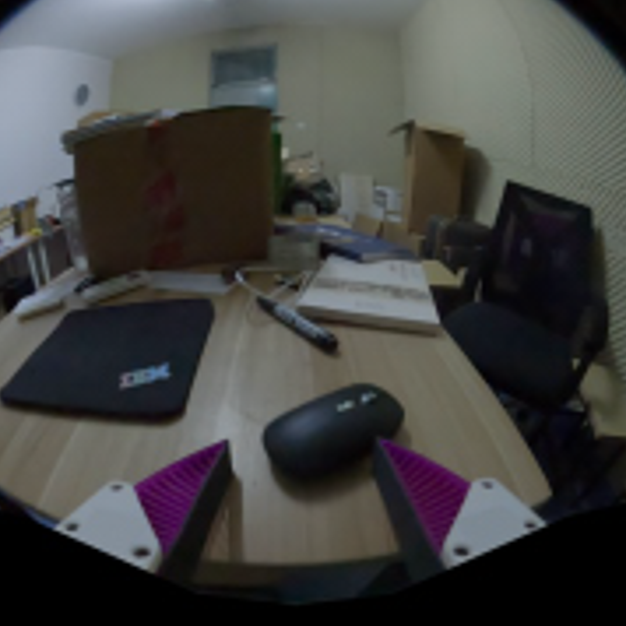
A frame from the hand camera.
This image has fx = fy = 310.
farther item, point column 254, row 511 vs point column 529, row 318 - Point column 529, row 318
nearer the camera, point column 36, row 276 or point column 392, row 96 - Point column 36, row 276
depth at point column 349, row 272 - 481 millimeters
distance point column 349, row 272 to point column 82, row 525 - 464 millimeters
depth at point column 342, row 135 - 3228 millimeters
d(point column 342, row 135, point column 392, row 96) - 867 millimeters
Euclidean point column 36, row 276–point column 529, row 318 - 3121 millimeters
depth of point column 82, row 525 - 54 millimeters
